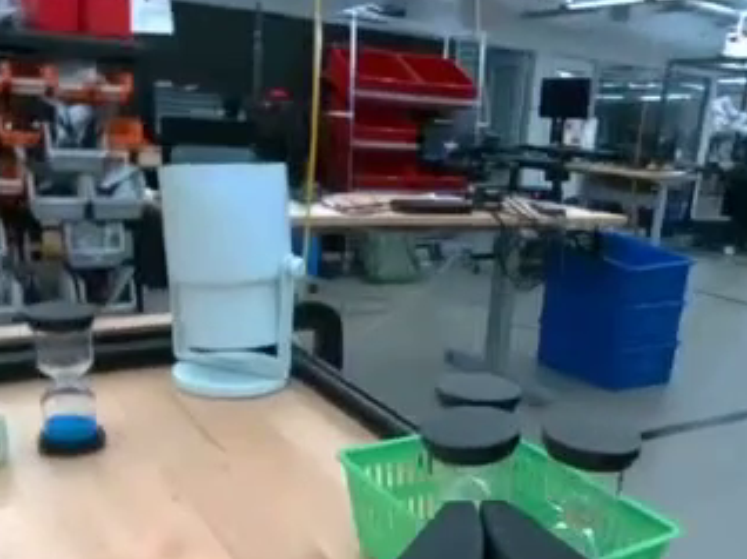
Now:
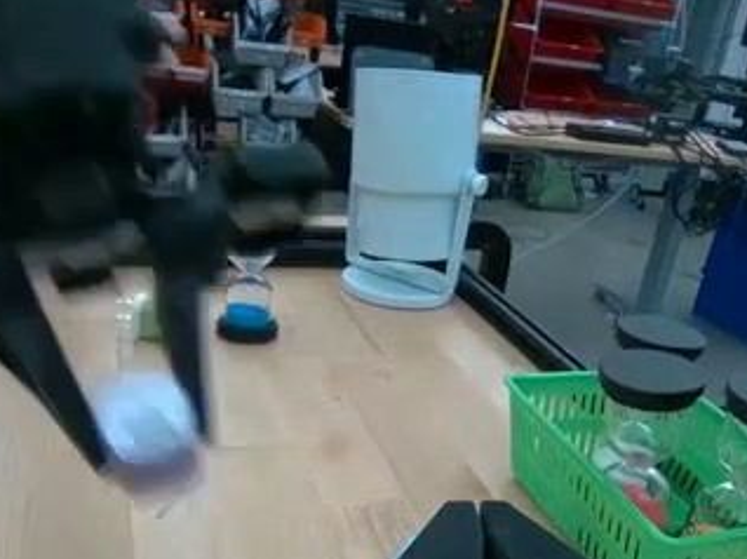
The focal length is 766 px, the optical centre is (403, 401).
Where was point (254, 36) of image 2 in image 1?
[68, 144]
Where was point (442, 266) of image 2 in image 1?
[274, 350]
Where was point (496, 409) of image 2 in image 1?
[340, 486]
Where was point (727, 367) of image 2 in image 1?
[568, 409]
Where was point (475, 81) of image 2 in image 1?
[280, 169]
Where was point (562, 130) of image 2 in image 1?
[387, 207]
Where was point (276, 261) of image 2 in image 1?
[97, 367]
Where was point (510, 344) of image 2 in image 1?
[351, 418]
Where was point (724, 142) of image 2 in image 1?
[538, 203]
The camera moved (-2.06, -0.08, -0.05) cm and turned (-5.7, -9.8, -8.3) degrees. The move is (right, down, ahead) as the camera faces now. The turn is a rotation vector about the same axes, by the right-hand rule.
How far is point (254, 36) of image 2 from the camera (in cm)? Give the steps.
Match in image 1: (68, 144)
Lens distortion: small
Corrected for the turn = (68, 144) rotated by (5.7, 9.8, 8.3) degrees = (248, 36)
Parallax in x = 248 - 254 = -6 px, too small to triangulate
Depth: about 202.2 cm
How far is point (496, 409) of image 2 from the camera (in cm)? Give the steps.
Match in image 1: (340, 486)
Lens distortion: small
Corrected for the turn = (340, 486) rotated by (5.7, 9.8, 8.3) degrees = (465, 409)
Parallax in x = 465 - 496 = -31 px
Pixels from centre = 465 - 403 = 62 px
Depth = (focal length * move right - pixels from centre * move ahead) / parallax = (766 * (-2.06) - 62 * (-0.05)) / (-31) = (-1577.96 - (-3.1)) / (-31) = -1574.86 / (-31) = 50.8 cm
